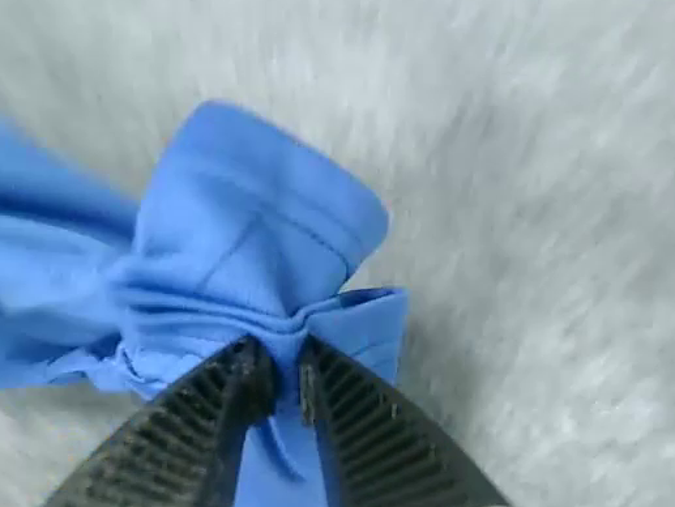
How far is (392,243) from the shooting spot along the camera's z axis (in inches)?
9.05

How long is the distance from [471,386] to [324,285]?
0.339 ft

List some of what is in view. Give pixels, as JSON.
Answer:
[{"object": "blue shirt", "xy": [253, 241]}]

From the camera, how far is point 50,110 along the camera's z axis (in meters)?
0.244

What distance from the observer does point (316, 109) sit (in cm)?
23.1

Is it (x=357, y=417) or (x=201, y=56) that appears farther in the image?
(x=201, y=56)

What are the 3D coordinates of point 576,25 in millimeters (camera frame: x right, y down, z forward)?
(85, -81, 217)

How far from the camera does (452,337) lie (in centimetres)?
22.9

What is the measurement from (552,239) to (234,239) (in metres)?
0.130

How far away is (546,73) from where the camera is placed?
0.721 feet

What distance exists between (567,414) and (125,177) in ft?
0.643

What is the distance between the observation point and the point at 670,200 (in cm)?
21.7

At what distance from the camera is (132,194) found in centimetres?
24.2

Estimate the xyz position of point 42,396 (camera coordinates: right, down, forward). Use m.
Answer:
(-0.127, 0.062, 0.251)

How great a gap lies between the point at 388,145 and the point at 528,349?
9.3 centimetres

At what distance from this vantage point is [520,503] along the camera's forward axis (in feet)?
0.748

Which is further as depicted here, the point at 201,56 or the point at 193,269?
the point at 201,56
